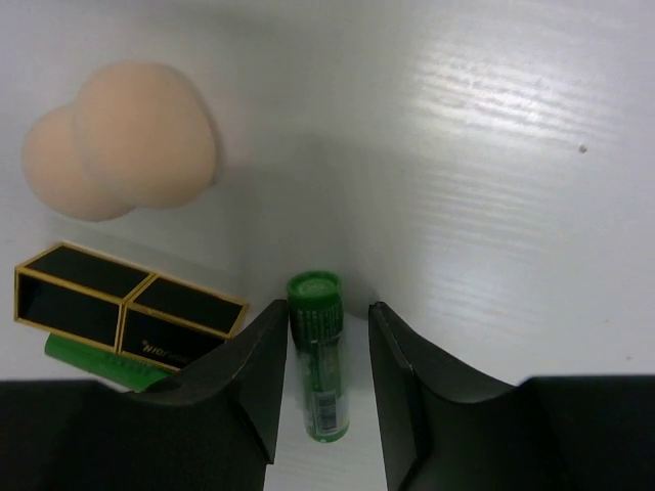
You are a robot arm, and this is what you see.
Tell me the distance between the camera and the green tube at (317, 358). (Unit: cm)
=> about 13.9cm
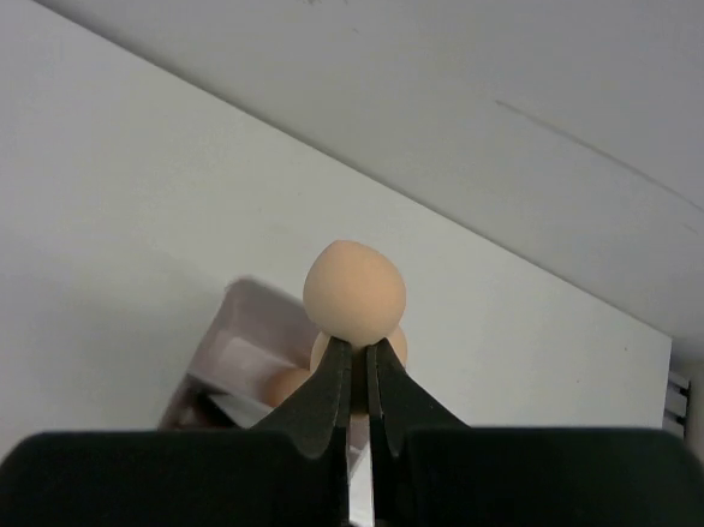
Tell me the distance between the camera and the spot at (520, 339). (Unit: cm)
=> about 40.1cm
